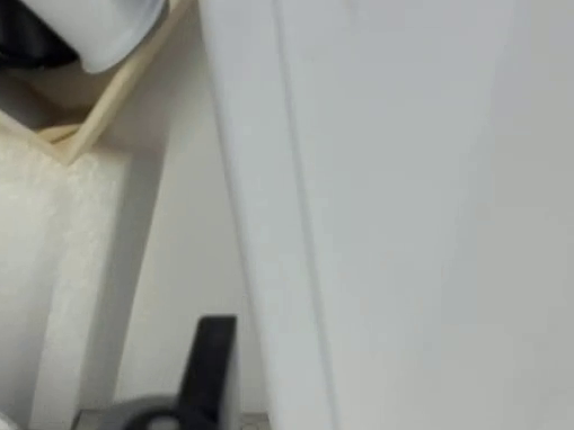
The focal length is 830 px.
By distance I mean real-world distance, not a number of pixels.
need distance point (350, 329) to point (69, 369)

16.7 centimeters

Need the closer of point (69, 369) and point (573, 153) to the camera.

Point (573, 153)

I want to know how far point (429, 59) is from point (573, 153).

6.0 centimeters

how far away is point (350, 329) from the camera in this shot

29.5 centimeters

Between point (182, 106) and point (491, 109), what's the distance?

16.2 centimeters

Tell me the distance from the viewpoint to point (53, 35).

32.8 centimeters

